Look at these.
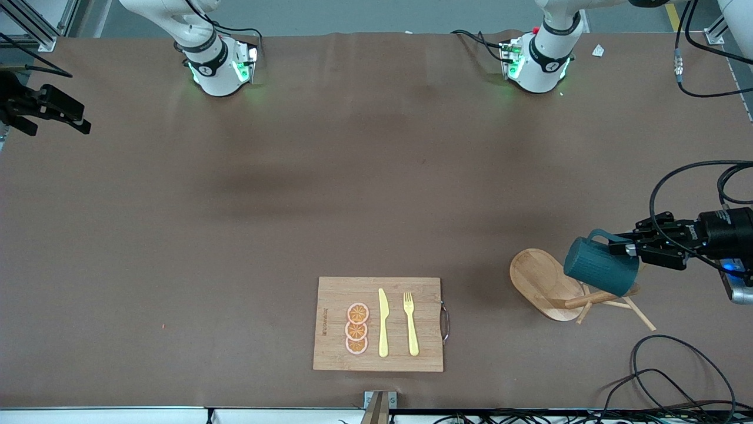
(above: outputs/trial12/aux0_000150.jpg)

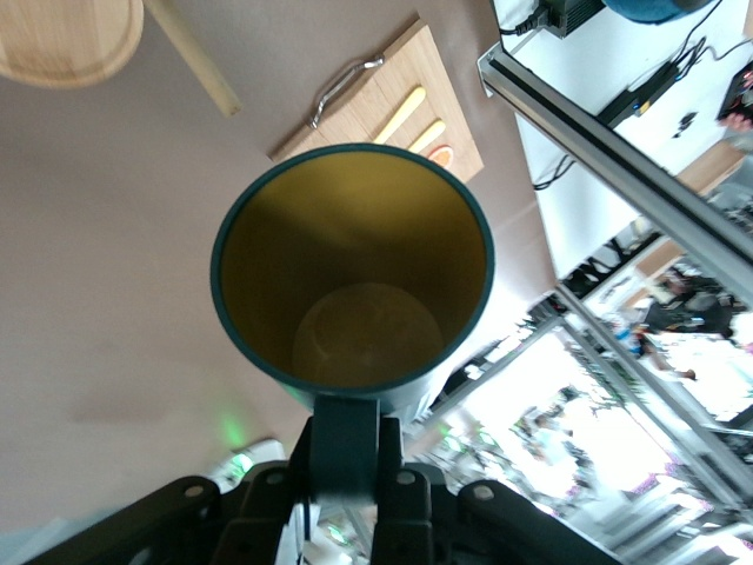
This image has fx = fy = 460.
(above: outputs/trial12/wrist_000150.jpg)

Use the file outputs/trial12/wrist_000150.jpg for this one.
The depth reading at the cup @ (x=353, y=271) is 0.210m.
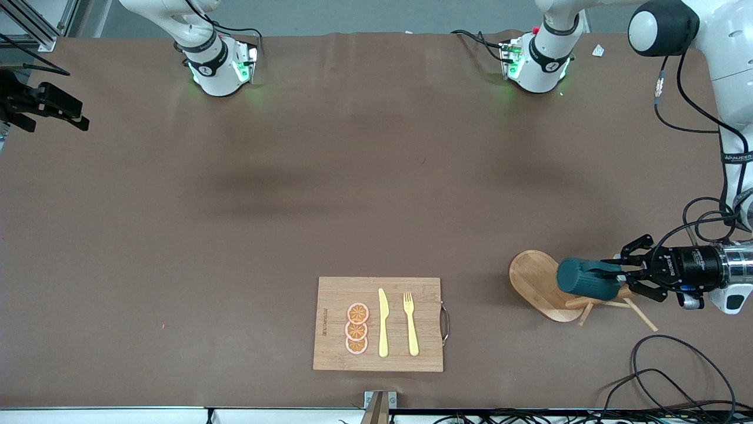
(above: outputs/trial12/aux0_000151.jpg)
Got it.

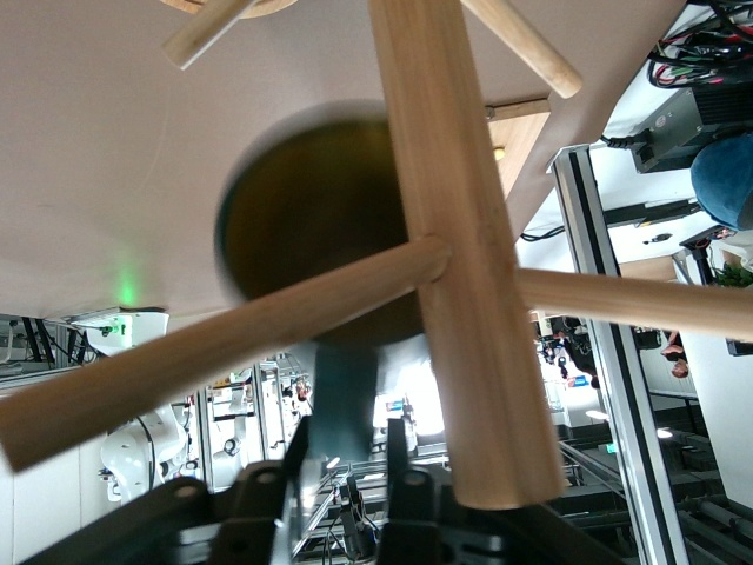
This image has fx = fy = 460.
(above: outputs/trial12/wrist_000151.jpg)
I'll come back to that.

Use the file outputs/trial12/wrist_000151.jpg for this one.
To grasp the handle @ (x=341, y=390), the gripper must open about 0.018m.
